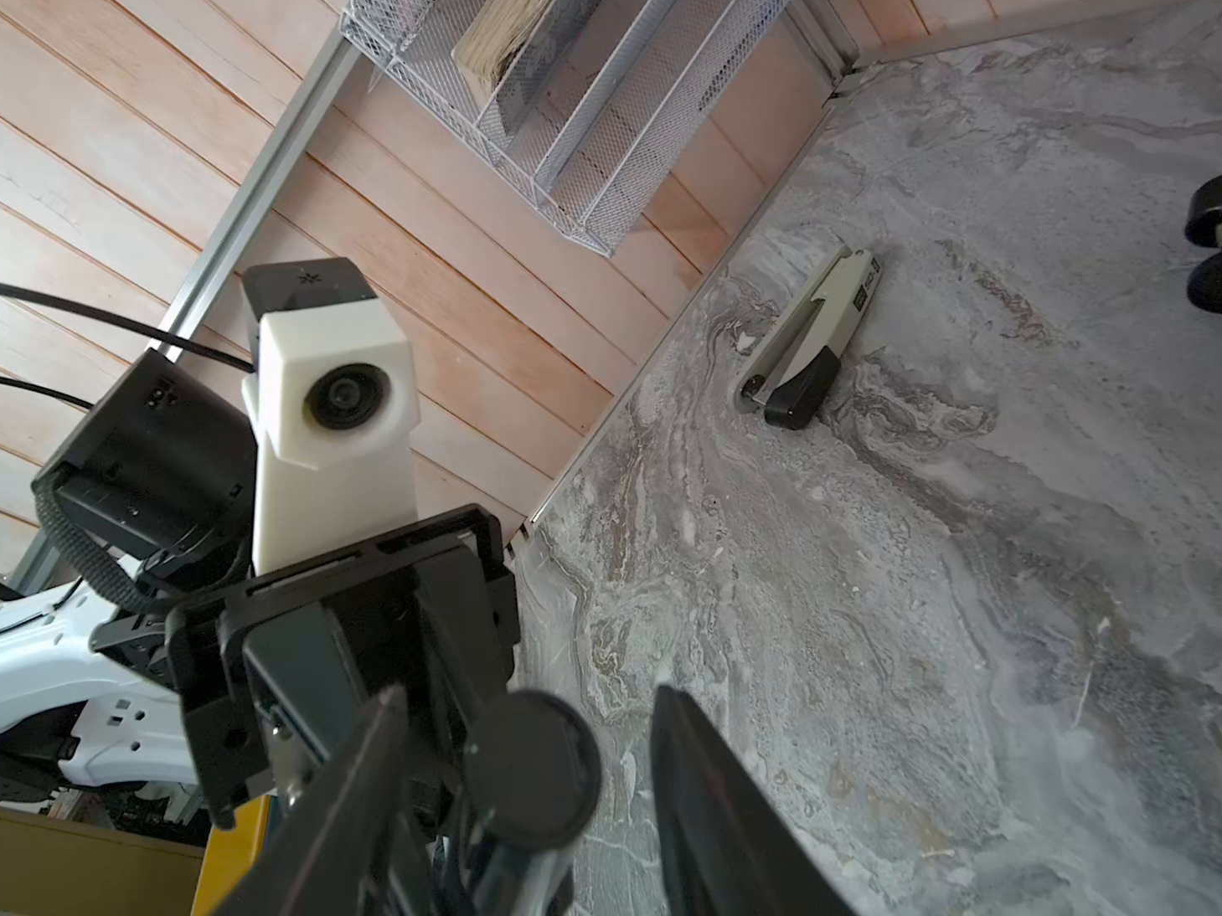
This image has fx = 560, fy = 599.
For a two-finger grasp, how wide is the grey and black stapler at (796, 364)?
0.053m

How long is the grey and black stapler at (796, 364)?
0.145m

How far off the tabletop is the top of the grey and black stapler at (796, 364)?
0.030m

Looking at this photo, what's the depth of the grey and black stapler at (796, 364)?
0.435m

